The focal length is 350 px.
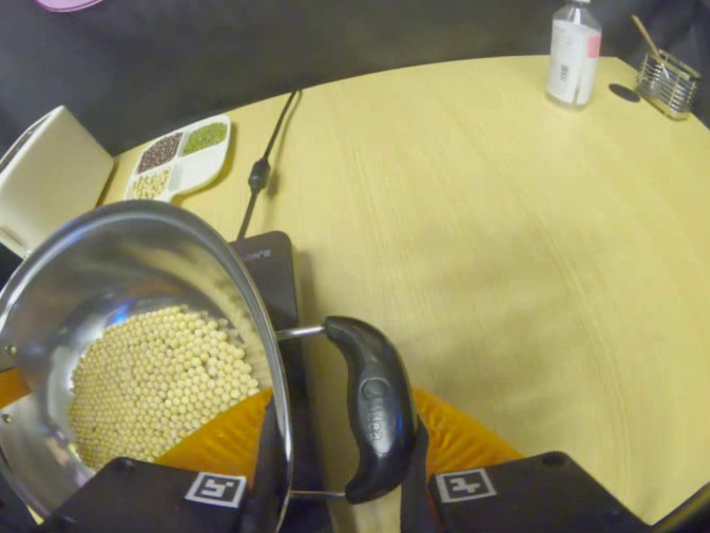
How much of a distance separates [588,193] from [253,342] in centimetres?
31.8

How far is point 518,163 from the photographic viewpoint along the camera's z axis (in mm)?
294

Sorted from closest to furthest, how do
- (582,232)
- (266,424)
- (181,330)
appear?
(266,424) → (181,330) → (582,232)

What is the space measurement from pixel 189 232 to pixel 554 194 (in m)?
0.297

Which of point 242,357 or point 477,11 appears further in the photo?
point 477,11

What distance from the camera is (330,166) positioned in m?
0.332

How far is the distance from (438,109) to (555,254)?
236 mm

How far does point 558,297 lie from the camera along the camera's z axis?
221mm

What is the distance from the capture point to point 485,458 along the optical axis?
8.1cm

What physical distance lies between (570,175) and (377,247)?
21.4 cm

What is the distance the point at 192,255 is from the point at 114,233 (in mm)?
59

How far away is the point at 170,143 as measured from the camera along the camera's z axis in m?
0.382

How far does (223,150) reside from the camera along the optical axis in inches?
13.75

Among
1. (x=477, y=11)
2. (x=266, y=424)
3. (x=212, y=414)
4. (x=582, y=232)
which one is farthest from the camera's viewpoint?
(x=477, y=11)

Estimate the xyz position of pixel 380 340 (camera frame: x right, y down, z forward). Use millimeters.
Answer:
(9, 28, 109)

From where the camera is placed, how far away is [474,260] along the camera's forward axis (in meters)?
0.254

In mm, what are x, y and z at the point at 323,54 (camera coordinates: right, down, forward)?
(-38, -324, 372)

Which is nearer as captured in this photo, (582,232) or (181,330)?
(181,330)

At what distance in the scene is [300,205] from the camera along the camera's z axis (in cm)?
31.2

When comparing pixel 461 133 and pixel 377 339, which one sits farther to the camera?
pixel 461 133

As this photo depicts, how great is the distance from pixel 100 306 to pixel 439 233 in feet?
0.911

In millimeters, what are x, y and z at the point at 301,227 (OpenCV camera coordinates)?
(-48, -40, 299)

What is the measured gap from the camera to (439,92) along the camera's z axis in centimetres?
36.7
